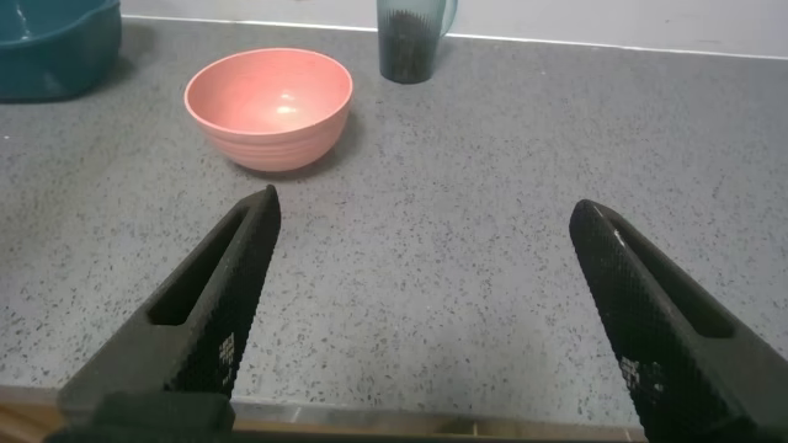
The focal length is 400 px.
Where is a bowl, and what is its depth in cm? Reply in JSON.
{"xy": [266, 99], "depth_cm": 42.4}
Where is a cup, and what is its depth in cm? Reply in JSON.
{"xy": [414, 20], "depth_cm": 45.3}
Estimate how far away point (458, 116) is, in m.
0.468
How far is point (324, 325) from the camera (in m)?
0.281
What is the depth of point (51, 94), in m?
0.443
